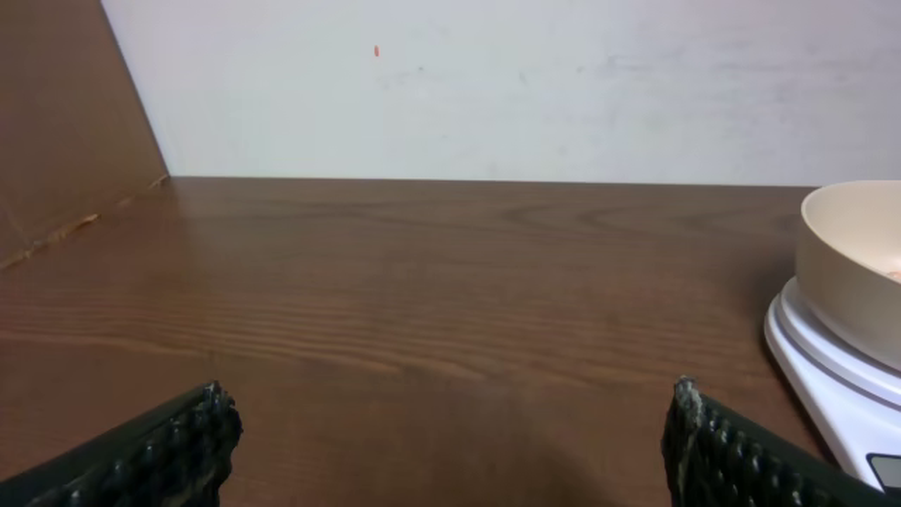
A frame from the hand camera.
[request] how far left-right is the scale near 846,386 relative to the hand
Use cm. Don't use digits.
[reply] Right by twenty-three centimetres.
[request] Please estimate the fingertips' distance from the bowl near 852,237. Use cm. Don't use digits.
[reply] Thirty-eight centimetres.
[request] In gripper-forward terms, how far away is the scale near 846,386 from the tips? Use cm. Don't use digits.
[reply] Fourteen centimetres.
